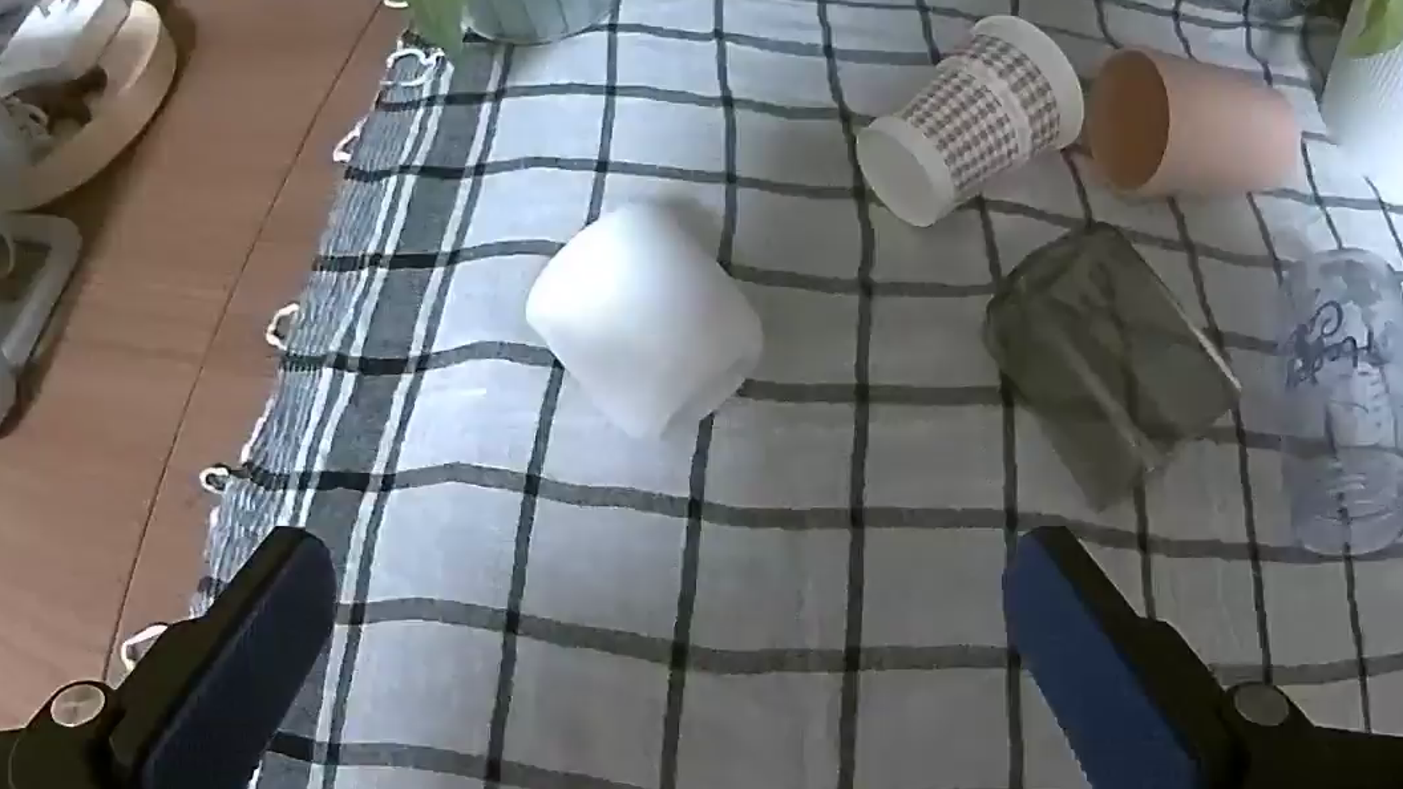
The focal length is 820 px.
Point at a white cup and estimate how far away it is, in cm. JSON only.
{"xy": [645, 319], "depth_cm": 26.9}
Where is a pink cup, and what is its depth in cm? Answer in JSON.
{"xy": [998, 104], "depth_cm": 32.4}
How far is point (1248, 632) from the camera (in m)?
0.245
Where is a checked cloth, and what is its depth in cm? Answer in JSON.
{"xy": [666, 763], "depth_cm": 24.1}
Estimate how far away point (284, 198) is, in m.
0.390
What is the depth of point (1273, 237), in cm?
35.2
